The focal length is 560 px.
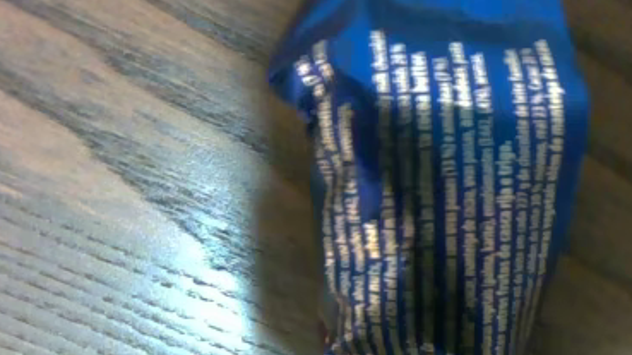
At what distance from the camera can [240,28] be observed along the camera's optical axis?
0.265 ft

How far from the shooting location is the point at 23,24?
0.086m

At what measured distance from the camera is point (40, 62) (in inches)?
3.43

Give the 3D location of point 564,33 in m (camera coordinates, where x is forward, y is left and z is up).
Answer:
(0.058, -0.027, 0.016)

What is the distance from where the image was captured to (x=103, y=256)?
9.4 centimetres

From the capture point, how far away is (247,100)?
0.083m

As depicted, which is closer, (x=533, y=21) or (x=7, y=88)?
(x=533, y=21)

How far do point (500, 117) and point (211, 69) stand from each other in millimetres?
45

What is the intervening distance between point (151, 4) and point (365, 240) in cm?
4.6

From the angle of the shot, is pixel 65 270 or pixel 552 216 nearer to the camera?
pixel 552 216

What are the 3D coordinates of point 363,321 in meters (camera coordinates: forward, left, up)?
(0.062, -0.005, -0.016)

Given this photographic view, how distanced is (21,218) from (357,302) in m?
0.060

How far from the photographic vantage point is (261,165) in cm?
8.6

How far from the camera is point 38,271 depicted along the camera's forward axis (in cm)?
9.7

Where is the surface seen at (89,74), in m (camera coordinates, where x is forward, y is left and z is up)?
(0.086, 0.031, 0.014)

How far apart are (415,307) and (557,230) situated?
18 millimetres

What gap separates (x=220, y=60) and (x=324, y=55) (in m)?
0.030

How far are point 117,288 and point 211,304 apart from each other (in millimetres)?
15

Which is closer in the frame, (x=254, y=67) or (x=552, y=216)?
(x=552, y=216)

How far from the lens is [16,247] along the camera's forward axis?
0.316ft

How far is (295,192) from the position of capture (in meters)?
0.086
